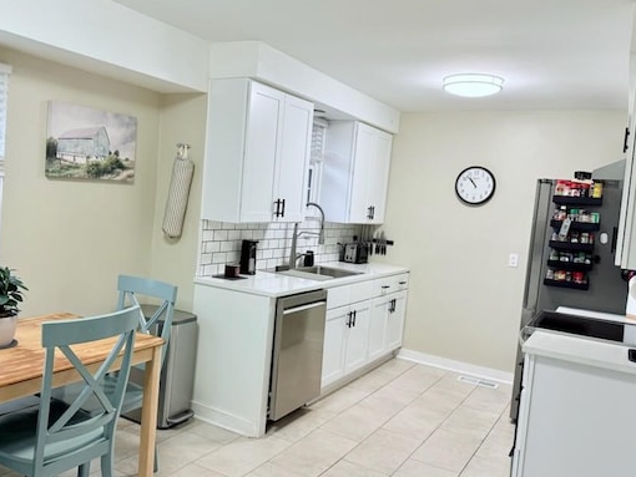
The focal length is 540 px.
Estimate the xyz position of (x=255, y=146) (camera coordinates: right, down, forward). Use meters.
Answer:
(-0.41, -0.60, 3.45)

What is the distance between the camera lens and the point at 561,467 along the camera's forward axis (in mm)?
2508

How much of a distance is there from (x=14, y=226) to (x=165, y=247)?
3.37 ft

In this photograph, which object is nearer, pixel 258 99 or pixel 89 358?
pixel 89 358

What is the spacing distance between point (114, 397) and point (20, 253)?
1133mm

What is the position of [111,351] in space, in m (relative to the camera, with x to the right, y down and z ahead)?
(-0.84, 0.46, 2.15)

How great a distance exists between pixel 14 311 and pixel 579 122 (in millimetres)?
4352

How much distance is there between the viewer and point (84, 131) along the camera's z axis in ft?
10.2

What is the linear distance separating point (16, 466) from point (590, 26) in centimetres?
313

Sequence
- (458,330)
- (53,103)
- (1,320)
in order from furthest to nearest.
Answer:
(458,330)
(53,103)
(1,320)

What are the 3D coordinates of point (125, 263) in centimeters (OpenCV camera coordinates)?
(-128, 17, 351)

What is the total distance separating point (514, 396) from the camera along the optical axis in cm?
388

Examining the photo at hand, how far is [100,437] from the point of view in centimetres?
216

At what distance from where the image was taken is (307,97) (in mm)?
3851

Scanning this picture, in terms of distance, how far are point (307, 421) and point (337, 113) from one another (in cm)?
242

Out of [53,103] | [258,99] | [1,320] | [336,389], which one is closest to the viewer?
[1,320]

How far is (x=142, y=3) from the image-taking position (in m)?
2.74

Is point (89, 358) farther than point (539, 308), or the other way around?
point (539, 308)

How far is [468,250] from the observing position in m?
4.98

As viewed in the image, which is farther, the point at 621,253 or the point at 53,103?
the point at 53,103

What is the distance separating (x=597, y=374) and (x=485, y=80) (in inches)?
80.3

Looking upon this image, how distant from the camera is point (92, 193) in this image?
10.6 feet

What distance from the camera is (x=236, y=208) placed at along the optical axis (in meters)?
3.40
